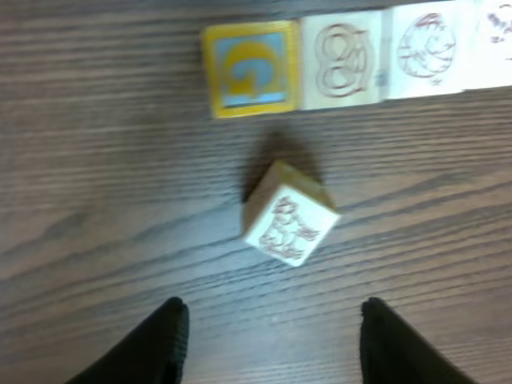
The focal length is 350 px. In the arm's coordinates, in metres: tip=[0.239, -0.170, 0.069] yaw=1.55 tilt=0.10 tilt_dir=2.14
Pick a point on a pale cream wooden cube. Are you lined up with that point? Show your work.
Pale cream wooden cube: pixel (290, 219)
Spot straight below the gripper: (257, 228)
Gap right in the image ≈ 0.014 m
Gap up in the image ≈ 0.005 m
Image right, in the arm's axes = (cos(yaw), sin(yaw)) = (cos(1.55), sin(1.55)) = (0.021, 1.000)
Image up, in the arm's axes = (-sin(yaw), cos(yaw)) = (-1.000, 0.021)
Move = gap right · image right + gap up · image up = 0.014 · (0.021, 1.000) + 0.005 · (-1.000, 0.021) = (-0.005, 0.014) m
Target = tip + move = (0.239, -0.170) + (-0.005, 0.014) = (0.234, -0.156) m
Length of the move = √((-0.005)² + 0.014²) = 0.015 m
Lined up (within 0.02 m)? 0.015 < 0.02, so yes
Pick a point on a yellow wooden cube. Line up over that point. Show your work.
Yellow wooden cube: pixel (250, 48)
Spot straight below the gripper: (257, 228)
Gap right in the image ≈ -0.001 m
Gap up in the image ≈ 0.068 m
Image right, in the arm's axes = (cos(yaw), sin(yaw)) = (cos(1.55), sin(1.55)) = (0.021, 1.000)
Image up, in the arm's axes = (-sin(yaw), cos(yaw)) = (-1.000, 0.021)
Move = gap right · image right + gap up · image up = -0.001 · (0.021, 1.000) + 0.068 · (-1.000, 0.021) = (-0.068, 0.000) m
Target = tip + move = (0.239, -0.170) + (-0.068, 0.000) = (0.171, -0.170) m
Length of the move = √((-0.068)² + 0.000²) = 0.068 m
Lined up to begin with (within 0.02 m)? 0.068 ≥ 0.02, so no
